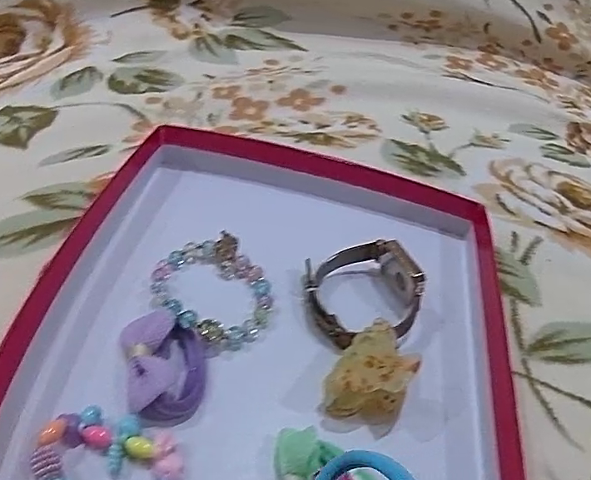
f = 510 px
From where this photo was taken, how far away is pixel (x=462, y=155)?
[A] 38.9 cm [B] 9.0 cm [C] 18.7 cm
[A]

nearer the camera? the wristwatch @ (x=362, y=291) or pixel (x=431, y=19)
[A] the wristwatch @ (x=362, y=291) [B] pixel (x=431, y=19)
[A]

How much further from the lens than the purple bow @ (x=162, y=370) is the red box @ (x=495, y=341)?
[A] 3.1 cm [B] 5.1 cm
[A]

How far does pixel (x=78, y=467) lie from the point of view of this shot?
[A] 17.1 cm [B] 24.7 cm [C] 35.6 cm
[A]

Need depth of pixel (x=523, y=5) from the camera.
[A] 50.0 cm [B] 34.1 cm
[A]

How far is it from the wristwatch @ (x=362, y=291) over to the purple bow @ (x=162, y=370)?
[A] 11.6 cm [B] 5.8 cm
[A]

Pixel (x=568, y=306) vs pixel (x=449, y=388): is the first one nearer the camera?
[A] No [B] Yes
[A]

